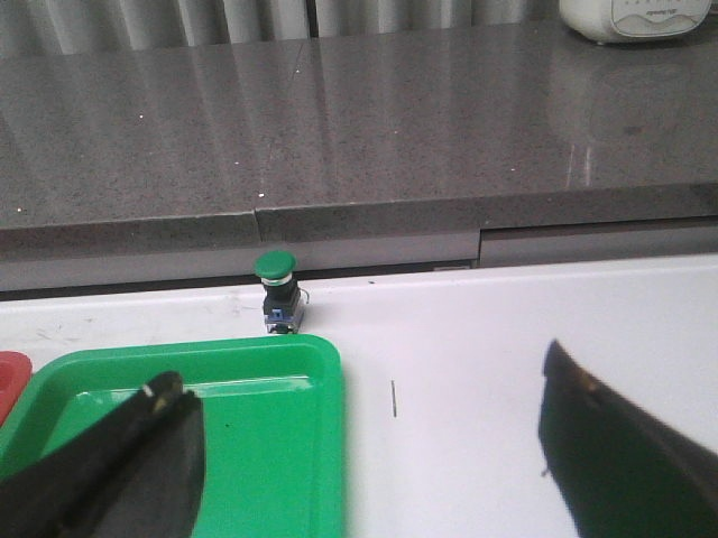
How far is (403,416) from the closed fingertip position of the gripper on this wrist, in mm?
340

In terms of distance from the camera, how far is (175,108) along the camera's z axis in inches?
29.93

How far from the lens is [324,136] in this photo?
2.179 ft

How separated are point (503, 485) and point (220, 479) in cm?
20.1

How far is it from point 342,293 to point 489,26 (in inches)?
26.97

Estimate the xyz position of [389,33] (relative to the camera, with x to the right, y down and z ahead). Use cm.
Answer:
(6.3, -40.9, 101.9)

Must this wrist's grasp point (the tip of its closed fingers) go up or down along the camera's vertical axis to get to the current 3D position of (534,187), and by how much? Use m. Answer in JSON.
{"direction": "up", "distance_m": 0.098}

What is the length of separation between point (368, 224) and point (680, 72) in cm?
53.3

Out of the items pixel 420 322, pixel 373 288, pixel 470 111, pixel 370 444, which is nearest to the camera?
pixel 370 444

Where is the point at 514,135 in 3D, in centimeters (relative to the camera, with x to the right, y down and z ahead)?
(18.3, -13.9, 63.8)

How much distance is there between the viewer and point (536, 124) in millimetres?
655

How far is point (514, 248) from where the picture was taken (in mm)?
581

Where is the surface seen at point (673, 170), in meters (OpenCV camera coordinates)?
(0.311, -0.083, 0.545)

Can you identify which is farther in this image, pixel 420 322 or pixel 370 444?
pixel 420 322

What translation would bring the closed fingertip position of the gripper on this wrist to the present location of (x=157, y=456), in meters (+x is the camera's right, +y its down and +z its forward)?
(-0.037, 0.003, -0.021)

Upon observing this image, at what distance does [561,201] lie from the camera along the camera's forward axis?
535 mm

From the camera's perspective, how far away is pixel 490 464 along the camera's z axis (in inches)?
15.85

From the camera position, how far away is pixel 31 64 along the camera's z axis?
37.99 inches

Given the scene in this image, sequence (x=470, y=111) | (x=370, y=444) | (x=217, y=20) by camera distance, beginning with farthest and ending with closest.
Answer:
1. (x=217, y=20)
2. (x=470, y=111)
3. (x=370, y=444)

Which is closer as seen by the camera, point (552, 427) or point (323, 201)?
point (552, 427)

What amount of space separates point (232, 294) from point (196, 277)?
48 mm

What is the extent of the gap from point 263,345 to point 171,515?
14.60 inches

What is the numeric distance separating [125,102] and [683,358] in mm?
745

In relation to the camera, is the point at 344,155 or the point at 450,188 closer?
the point at 450,188

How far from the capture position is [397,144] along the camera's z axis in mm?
636

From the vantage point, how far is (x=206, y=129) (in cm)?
69.7

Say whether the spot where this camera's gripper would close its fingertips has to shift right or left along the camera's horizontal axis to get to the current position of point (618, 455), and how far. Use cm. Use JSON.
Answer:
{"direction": "right", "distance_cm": 3.7}
